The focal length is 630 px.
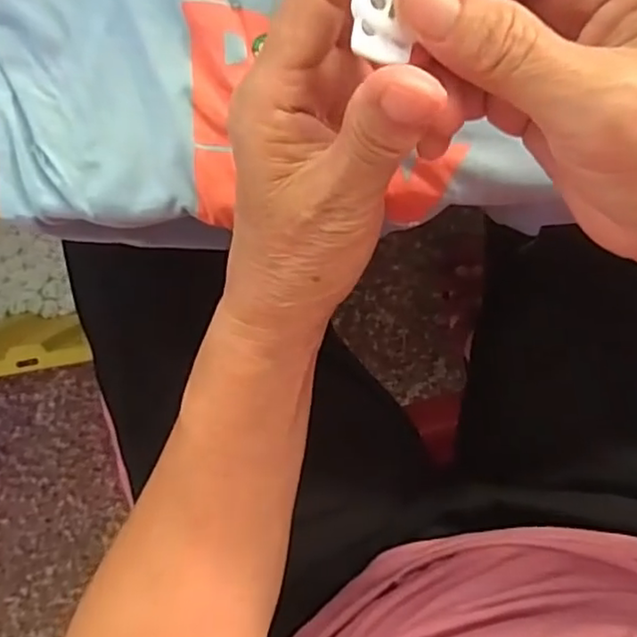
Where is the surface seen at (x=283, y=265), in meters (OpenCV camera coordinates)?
(-0.012, -0.020, 0.221)

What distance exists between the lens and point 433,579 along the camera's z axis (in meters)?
0.36

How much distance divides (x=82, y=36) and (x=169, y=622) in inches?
9.58

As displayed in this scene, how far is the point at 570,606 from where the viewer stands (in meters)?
0.33

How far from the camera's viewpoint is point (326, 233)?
0.21 metres

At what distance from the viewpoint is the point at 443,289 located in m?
0.79

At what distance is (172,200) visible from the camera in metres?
0.27

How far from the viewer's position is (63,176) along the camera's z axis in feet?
0.89

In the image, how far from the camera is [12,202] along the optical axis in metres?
0.28

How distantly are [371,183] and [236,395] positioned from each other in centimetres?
10.6

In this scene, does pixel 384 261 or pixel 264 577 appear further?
pixel 384 261

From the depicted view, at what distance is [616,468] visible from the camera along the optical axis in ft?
1.33

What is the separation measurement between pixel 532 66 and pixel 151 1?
17.6cm

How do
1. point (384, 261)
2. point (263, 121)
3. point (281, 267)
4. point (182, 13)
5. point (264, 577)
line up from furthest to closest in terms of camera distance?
point (384, 261)
point (264, 577)
point (182, 13)
point (281, 267)
point (263, 121)

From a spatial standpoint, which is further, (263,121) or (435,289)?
(435,289)

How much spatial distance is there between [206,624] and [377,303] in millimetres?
558

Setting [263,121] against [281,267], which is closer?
[263,121]

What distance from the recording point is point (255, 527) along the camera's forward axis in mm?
287

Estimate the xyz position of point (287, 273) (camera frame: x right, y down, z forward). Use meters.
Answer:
(-0.010, -0.017, 0.222)

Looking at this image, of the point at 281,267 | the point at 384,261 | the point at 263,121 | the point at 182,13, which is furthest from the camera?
the point at 384,261

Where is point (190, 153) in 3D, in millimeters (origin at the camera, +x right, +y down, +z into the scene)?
(-54, -71, 266)

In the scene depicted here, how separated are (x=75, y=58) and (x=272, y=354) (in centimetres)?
15.4

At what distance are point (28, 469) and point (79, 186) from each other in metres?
0.70
